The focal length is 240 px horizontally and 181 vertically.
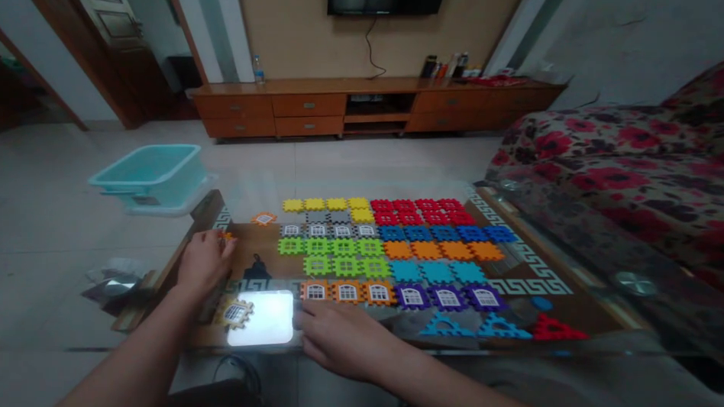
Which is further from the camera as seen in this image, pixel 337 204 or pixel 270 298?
pixel 270 298

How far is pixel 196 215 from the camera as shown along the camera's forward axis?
2.125ft

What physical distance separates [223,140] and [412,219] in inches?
72.10

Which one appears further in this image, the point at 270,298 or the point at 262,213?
the point at 270,298

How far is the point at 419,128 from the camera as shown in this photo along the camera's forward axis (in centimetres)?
201.9

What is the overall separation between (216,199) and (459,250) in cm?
70.1

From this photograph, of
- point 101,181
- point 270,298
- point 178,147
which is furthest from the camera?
point 270,298

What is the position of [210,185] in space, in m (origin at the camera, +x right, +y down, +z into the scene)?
(-0.466, -0.075, 0.653)

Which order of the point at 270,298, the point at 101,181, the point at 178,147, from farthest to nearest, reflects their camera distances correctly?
1. the point at 270,298
2. the point at 178,147
3. the point at 101,181

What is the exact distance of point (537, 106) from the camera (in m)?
1.961

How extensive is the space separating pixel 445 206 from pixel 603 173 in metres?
0.641

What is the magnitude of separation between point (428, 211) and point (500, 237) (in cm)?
15.8

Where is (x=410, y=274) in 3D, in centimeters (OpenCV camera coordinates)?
(8.5, 17.4, 46.8)

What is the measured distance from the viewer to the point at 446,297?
0.442 metres

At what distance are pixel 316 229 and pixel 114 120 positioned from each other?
109.06 inches

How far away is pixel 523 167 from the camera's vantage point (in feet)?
3.902

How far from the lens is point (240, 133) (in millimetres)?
1646

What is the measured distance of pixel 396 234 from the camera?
55.3cm

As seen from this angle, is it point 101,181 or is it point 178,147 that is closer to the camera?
point 101,181

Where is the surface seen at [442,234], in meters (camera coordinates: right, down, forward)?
(0.171, 0.089, 0.573)

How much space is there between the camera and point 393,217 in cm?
60.4

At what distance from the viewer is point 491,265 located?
0.879m

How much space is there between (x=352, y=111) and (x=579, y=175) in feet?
5.037
